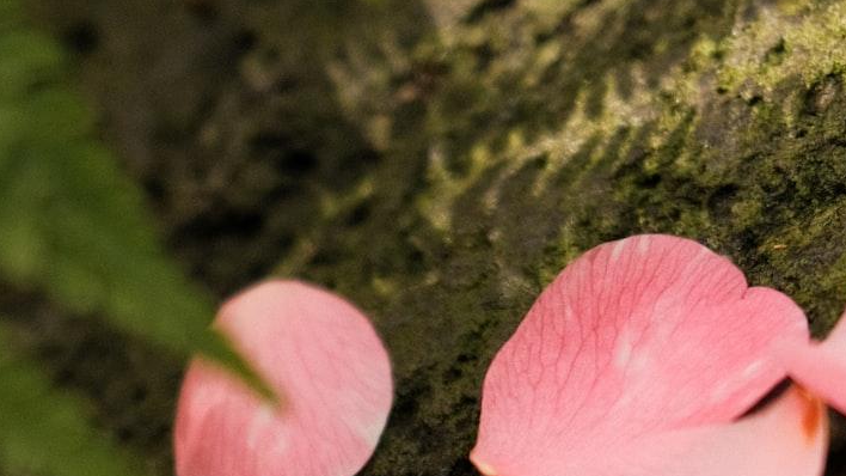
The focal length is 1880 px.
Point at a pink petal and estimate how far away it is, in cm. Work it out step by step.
Location: (629, 358)
Endpoints: (476, 445), (770, 288)
Size in the image = sqrt((770 - 476)^2 + (445 - 288)^2) = 333 px
True size: about 2.8 cm
Distance = focal length * true size / size in the image = 1880 * 2.8 / 333 = 15.8 cm
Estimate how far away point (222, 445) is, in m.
0.173
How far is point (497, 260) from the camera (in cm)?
17.9
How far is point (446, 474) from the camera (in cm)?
16.6
